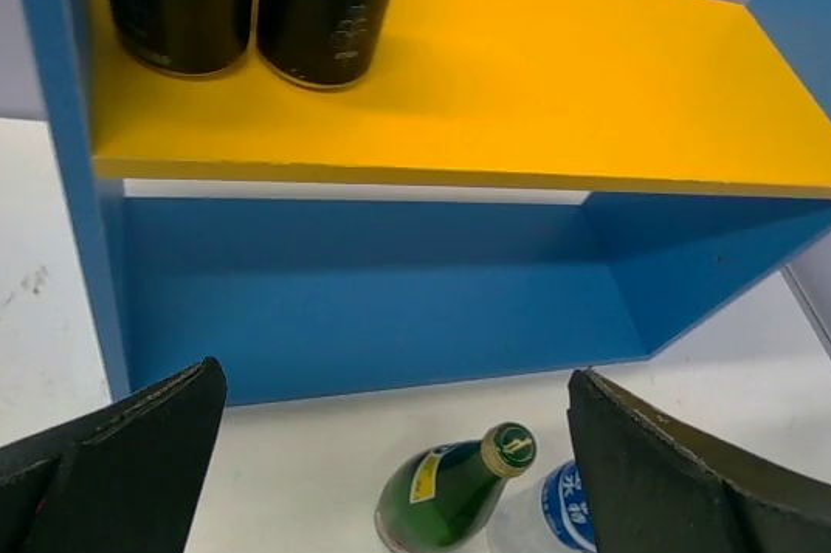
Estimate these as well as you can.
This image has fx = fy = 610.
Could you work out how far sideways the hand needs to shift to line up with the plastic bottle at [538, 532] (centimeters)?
8.8 cm to the right

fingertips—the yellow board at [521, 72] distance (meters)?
0.254 m

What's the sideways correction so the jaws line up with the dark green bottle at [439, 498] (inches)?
0.7 in to the right

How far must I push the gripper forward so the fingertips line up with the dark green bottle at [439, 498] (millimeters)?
63 mm

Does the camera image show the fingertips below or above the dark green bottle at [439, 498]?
above

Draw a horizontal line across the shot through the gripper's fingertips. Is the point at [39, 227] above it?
yes

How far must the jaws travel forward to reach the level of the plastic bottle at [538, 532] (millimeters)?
65 mm

